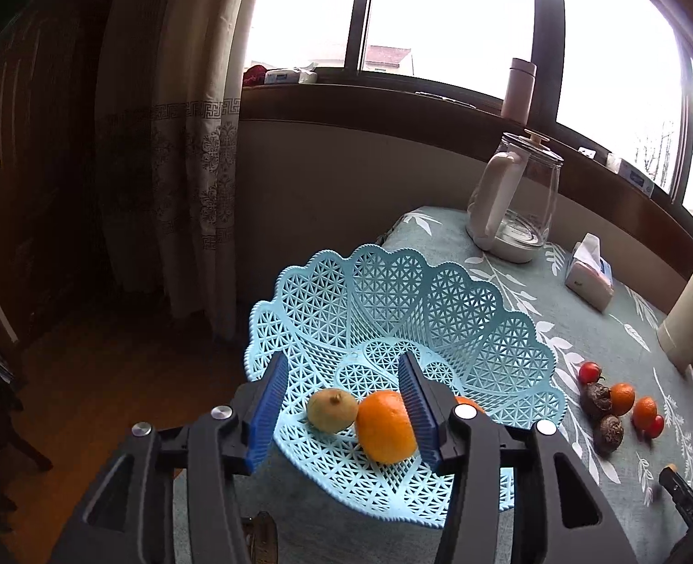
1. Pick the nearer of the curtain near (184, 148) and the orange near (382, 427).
the orange
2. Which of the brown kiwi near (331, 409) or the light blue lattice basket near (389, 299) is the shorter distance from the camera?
the brown kiwi
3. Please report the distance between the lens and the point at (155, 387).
81.8 centimetres
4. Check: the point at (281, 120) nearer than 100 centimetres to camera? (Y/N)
Y
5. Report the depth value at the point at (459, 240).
40.3 centimetres
